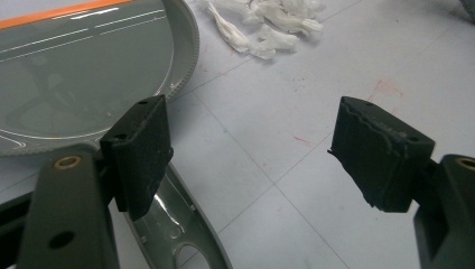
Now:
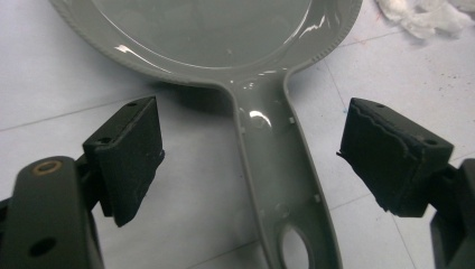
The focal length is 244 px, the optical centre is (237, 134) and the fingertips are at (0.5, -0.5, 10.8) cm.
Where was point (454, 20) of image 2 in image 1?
[283, 41]
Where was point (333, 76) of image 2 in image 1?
[207, 107]
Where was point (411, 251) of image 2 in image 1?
[316, 227]
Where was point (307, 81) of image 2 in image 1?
[186, 117]
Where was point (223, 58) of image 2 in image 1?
[104, 122]
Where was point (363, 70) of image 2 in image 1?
[231, 94]
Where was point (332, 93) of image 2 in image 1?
[210, 120]
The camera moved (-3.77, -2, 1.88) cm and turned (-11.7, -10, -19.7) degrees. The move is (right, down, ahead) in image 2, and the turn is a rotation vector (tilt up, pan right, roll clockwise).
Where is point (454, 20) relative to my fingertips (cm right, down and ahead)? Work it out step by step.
In image 1: (283, 41)
Lens distortion: small
With the camera's turn undone = (283, 41) rotated by (11.7, 10, 19.7) degrees = (380, 4)
Shift in x = 380 - 454 = -74 px
Pixels from centre = 380 - 237 = 143 px
Depth = (focal length * move right - pixels from centre * move ahead) / shift = (244 * (-3.77) - 143 * 1.88) / (-74) = (-919.88 - 268.84) / (-74) = -1188.72 / (-74) = 16.1 cm
Right of the camera = (x - centre x) * depth / focal length = (454 - 237) * 16.1 / 244 = 14.3 cm
Down from the camera = (y - centre y) * depth / focal length = (20 - 134) * 16.1 / 244 = -7.5 cm
From the fingertips = (right, down, depth) - fingertips = (14.3, -7.5, 16.1) - (0.5, -0.5, 10.8) = (13.8, -7.0, 5.3) cm
Between the fingers? no
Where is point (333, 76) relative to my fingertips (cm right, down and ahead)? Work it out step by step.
In image 1: (207, 107)
Lens distortion: small
With the camera's turn undone = (207, 107) rotated by (11.7, 10, 19.7) degrees = (269, 54)
Shift in x = 269 - 333 = -64 px
Pixels from centre = 269 - 237 = 32 px
Depth = (focal length * move right - pixels from centre * move ahead) / shift = (244 * (-3.77) - 32 * 1.88) / (-64) = (-919.88 - 60.16) / (-64) = -980.04 / (-64) = 15.3 cm
Right of the camera = (x - centre x) * depth / focal length = (333 - 237) * 15.3 / 244 = 6.0 cm
Down from the camera = (y - centre y) * depth / focal length = (76 - 134) * 15.3 / 244 = -3.6 cm
From the fingertips = (right, down, depth) - fingertips = (6.0, -3.6, 15.3) - (0.5, -0.5, 10.8) = (5.5, -3.1, 4.5) cm
Between the fingers? no
